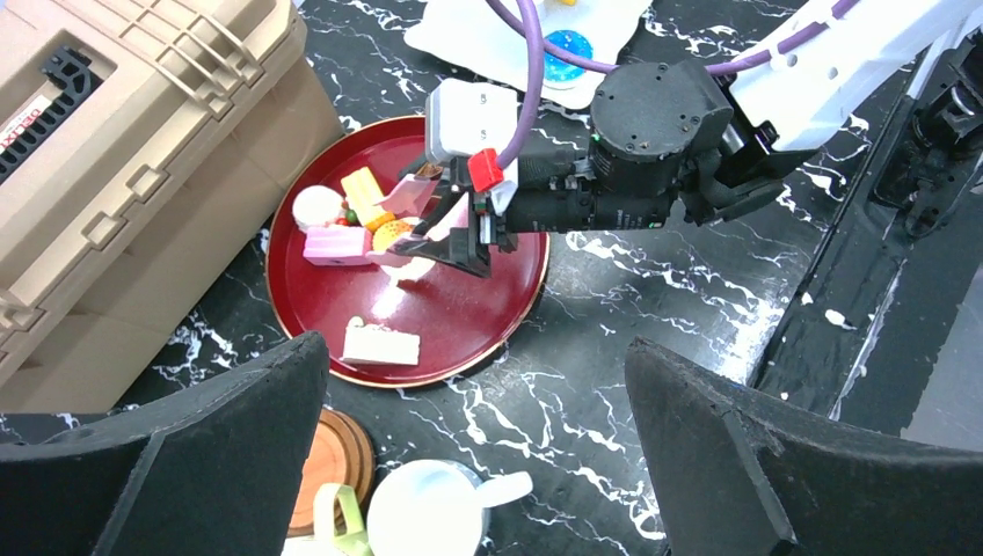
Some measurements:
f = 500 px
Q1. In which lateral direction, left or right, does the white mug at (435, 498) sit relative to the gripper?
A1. left

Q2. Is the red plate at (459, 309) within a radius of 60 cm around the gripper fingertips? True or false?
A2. true

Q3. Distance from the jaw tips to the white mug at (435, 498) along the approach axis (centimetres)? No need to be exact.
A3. 3 cm

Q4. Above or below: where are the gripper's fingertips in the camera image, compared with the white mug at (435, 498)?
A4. above

